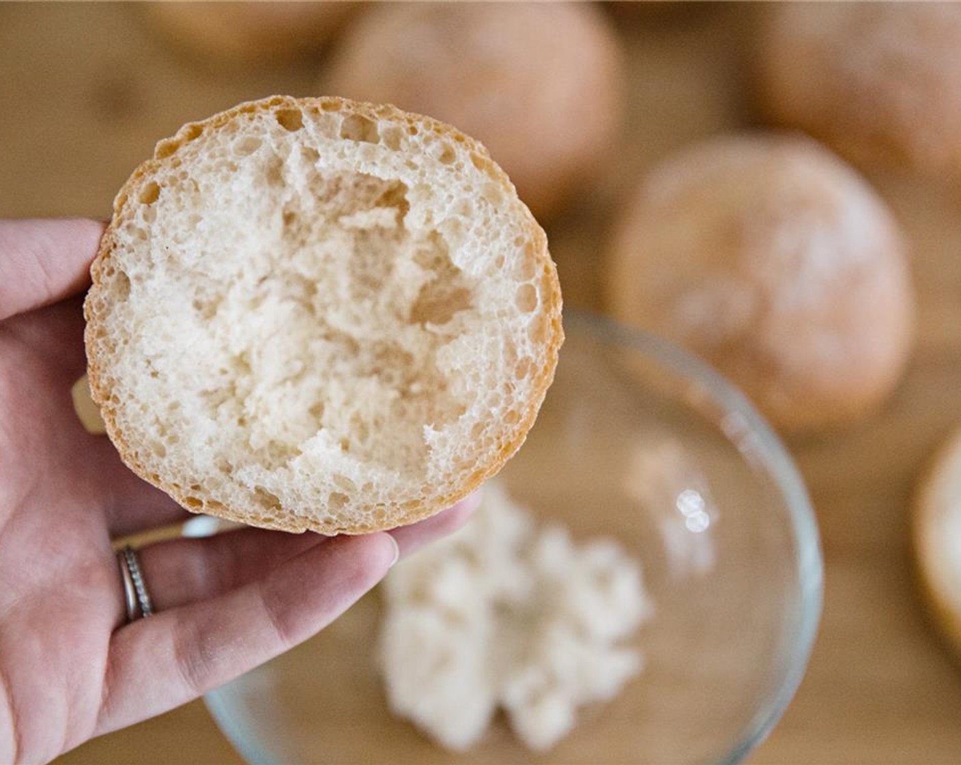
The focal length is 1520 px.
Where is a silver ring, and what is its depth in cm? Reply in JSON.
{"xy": [134, 585], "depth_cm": 34.3}
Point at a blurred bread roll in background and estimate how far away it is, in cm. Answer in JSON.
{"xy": [770, 273], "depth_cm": 41.8}
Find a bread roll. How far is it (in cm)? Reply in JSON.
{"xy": [319, 315], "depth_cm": 32.1}
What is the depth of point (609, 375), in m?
0.439
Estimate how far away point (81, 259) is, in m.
0.314
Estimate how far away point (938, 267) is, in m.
0.470
